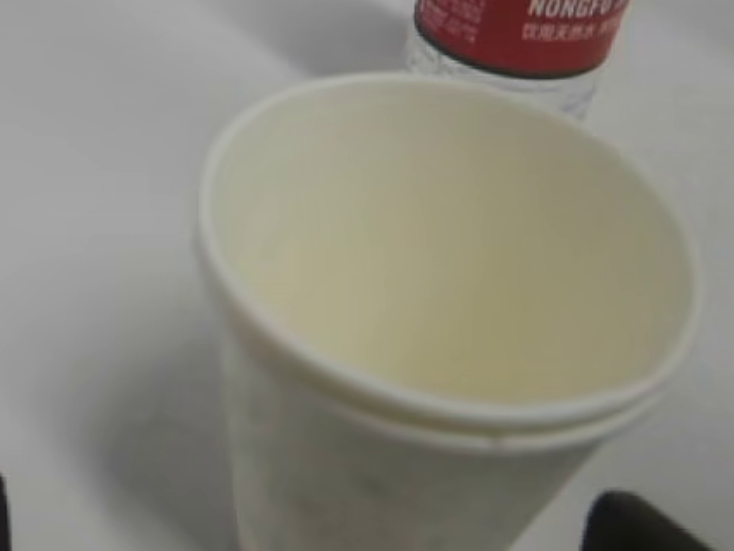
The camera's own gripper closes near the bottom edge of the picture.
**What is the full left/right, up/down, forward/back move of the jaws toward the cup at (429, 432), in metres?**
right by 0.015; up by 0.020; back by 0.008

